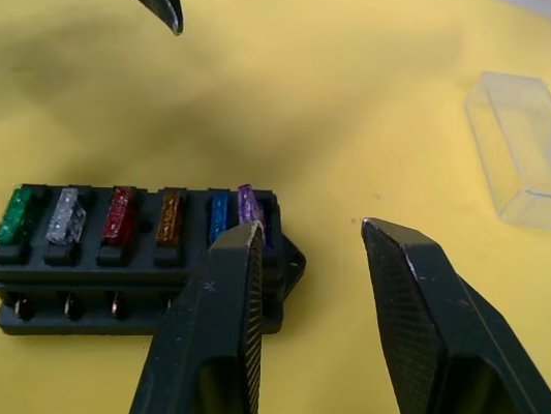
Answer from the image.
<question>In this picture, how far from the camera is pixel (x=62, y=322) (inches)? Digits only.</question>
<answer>5.3</answer>
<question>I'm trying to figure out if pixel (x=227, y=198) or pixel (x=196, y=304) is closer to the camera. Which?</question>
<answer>pixel (x=196, y=304)</answer>
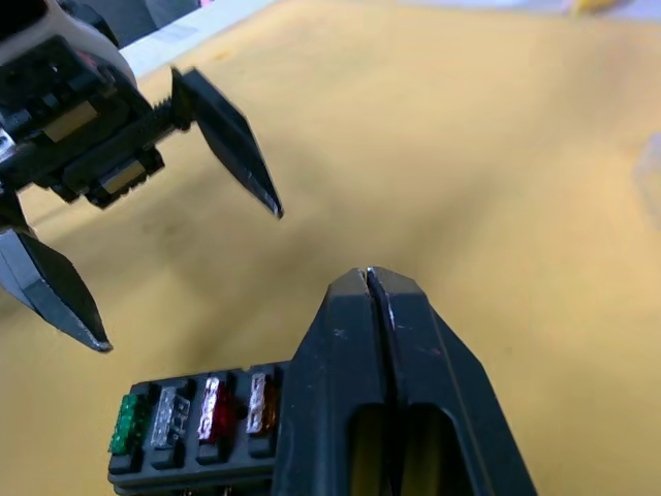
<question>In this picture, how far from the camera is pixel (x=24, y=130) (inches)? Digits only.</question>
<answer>5.7</answer>
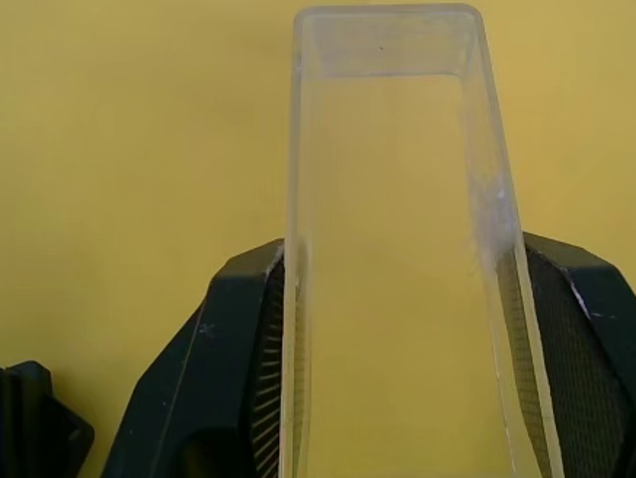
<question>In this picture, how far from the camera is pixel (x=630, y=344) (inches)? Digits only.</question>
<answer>2.5</answer>
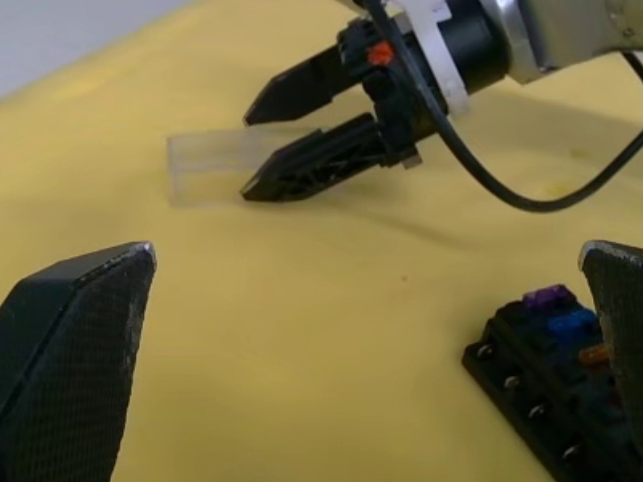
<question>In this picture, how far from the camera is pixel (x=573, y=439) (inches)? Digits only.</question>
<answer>8.6</answer>
